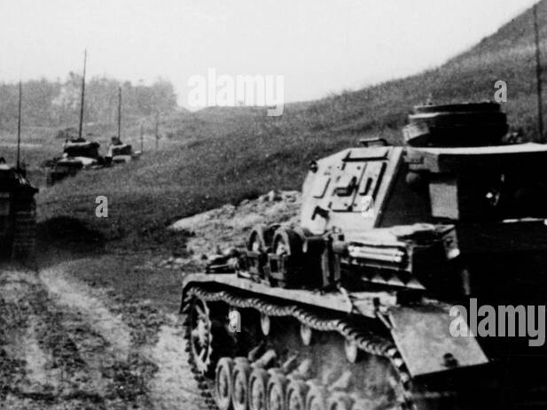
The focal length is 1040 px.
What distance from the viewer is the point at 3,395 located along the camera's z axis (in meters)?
9.91

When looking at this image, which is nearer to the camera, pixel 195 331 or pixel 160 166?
pixel 195 331

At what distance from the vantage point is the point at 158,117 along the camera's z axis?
1202 inches

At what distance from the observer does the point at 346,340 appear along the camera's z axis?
8282 mm

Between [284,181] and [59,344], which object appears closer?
[59,344]

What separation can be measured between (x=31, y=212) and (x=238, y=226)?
12.7 ft

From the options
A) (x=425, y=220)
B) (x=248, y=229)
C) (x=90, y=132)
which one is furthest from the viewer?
(x=90, y=132)

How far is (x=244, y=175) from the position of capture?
22111mm

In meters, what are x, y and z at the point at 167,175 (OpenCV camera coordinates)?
(-2.51, -0.69, 24.54)

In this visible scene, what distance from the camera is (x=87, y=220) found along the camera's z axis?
2213cm

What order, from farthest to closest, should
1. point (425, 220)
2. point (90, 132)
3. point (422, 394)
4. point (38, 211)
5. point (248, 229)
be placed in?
point (90, 132) → point (38, 211) → point (248, 229) → point (425, 220) → point (422, 394)

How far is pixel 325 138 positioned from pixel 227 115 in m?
6.04

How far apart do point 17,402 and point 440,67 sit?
21949 millimetres

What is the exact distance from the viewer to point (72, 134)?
101 ft

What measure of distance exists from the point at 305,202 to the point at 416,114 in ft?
5.96

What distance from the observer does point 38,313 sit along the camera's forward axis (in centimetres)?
1389

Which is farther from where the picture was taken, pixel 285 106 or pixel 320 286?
pixel 285 106

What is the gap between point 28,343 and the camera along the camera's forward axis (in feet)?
39.8

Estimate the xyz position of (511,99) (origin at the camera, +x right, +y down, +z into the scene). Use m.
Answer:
(5.16, -2.29, 22.64)

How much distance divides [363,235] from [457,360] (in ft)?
5.06

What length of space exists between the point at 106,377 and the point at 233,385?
1500 mm

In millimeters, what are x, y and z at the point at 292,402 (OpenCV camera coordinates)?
(156, 1691, 9086)

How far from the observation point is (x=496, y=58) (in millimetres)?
27062
